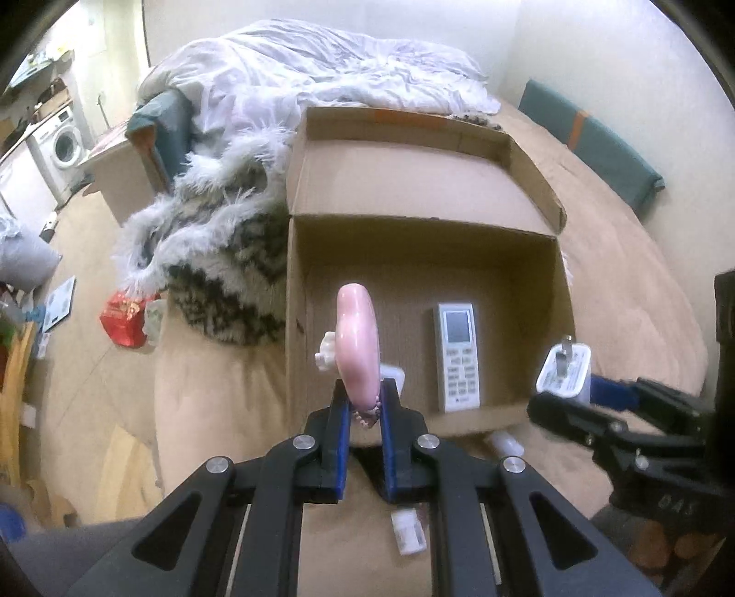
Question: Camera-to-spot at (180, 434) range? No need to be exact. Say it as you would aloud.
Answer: Twenty-five centimetres

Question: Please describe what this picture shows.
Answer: The picture shows a robotic gripper holding a pink object in front of an open cardboard box in a cluttered room, with a second gripper visible at the right.

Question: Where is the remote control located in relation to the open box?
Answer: The remote control is inside the open box.

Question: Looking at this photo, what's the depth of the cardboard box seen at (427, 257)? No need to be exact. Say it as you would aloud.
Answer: Thirty-two centimetres

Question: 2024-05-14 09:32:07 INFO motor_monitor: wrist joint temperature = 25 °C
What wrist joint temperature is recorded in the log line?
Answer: The recorded wrist joint temperature is 25 °C.

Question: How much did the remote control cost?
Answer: The photo cannot show its price.

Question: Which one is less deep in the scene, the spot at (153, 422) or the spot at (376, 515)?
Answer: The spot at (376, 515)

